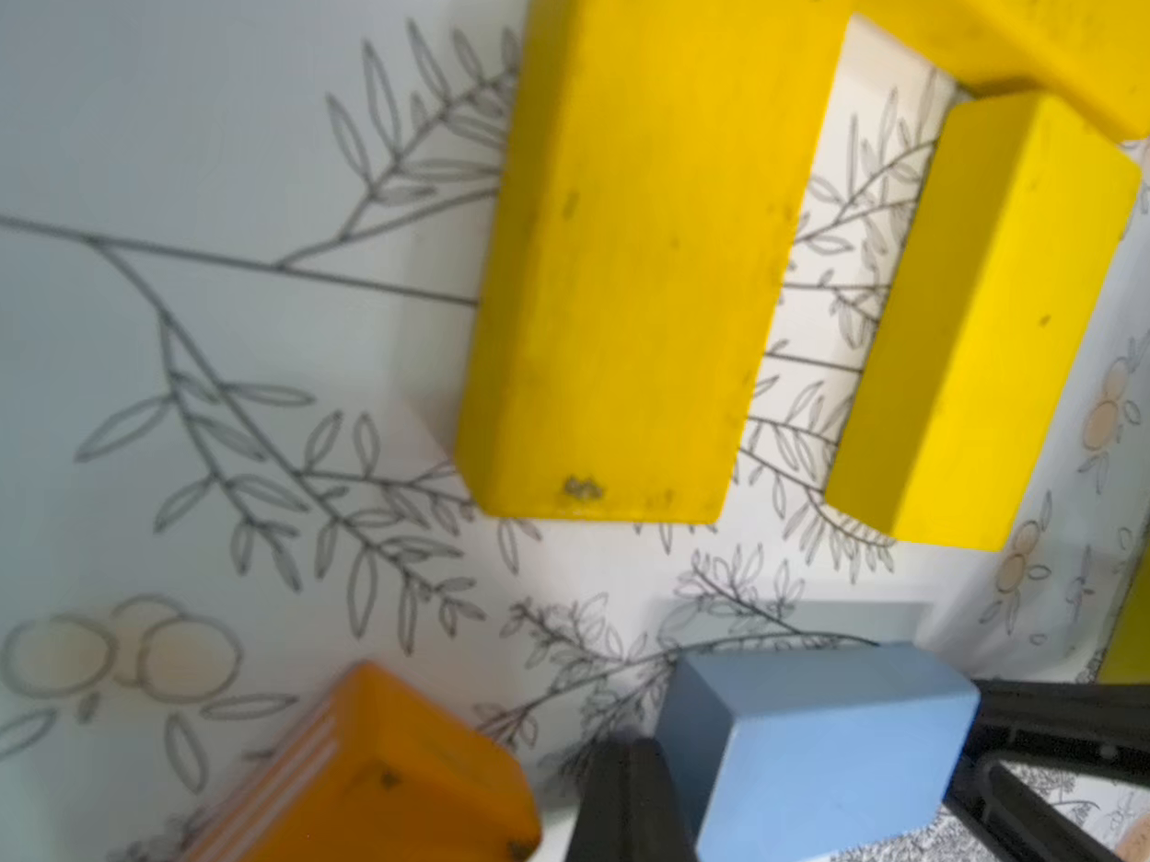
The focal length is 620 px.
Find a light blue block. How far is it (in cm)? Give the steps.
Position in the image: (808, 745)
Endpoints: (798, 650), (855, 846)
Size in pixels = sqrt((855 - 798)**2 + (846 - 650)**2) = 204 px
Real size ~ 3.3 cm
Depth = focal length * real size / size in pixels = 620 * 3.3 / 204 = 10.0 cm
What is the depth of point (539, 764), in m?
0.090
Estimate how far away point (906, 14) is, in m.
0.076
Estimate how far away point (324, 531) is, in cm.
6.7
